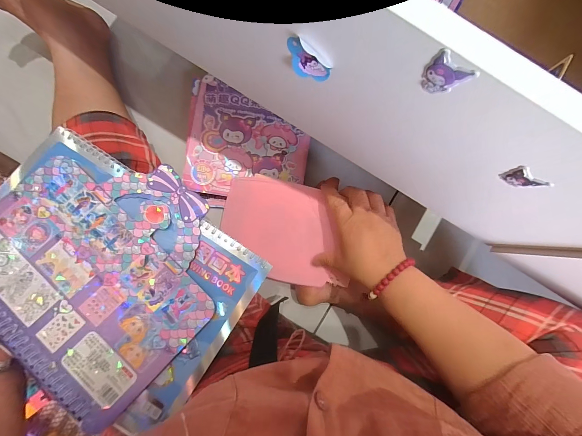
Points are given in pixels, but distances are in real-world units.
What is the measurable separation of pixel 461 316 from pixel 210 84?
0.454m

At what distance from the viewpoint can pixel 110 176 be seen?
0.295m

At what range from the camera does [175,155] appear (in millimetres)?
457

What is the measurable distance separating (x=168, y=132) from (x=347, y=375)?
1.480 feet

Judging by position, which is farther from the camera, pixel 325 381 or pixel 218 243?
pixel 218 243

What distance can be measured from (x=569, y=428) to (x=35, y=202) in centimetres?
50.3

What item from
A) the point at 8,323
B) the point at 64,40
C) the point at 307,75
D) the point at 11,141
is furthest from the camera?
the point at 11,141

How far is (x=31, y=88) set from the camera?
0.446m

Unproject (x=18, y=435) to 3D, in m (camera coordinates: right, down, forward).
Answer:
(-0.254, 0.203, 0.246)

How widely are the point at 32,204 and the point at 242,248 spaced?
22.4 cm

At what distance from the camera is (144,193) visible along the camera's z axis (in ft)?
0.955

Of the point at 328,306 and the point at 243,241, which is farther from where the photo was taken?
the point at 328,306

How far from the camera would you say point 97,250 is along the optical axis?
0.913ft

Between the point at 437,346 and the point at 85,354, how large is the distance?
0.341m

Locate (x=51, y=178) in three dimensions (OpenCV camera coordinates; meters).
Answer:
(-0.256, -0.042, 0.283)

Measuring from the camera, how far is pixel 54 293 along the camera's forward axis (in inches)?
10.55

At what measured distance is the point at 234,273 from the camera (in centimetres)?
29.1

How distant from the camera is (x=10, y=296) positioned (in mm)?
263

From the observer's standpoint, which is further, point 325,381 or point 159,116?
point 159,116

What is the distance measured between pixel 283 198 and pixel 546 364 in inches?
12.41

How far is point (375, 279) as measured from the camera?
293 mm

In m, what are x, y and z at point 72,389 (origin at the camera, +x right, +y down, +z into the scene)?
(-0.211, 0.165, 0.254)

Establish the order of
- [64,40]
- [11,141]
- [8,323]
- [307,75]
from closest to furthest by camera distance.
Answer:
1. [307,75]
2. [8,323]
3. [64,40]
4. [11,141]
